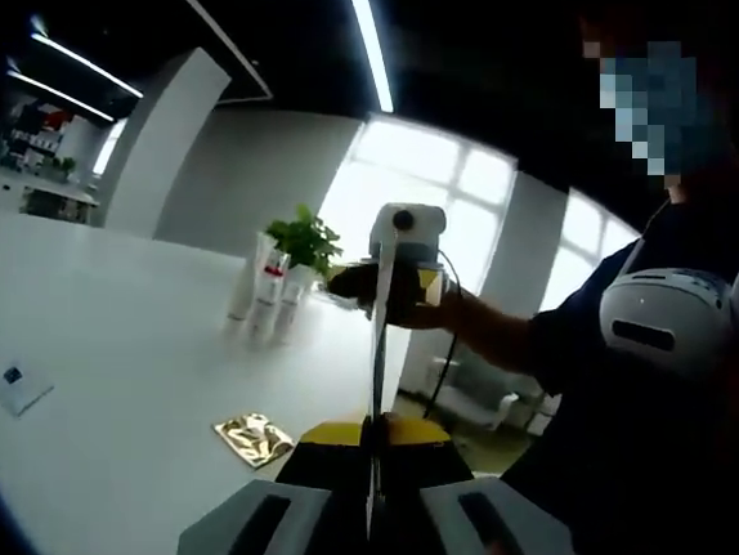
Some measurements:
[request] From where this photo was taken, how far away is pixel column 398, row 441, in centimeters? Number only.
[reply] 7.7
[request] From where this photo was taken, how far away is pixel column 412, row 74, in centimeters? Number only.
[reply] 209.7
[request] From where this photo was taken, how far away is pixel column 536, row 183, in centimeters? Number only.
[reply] 235.5
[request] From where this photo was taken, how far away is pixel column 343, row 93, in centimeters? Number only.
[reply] 263.7
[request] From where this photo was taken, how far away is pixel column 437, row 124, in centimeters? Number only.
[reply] 254.3
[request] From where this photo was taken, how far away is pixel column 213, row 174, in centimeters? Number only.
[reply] 275.7
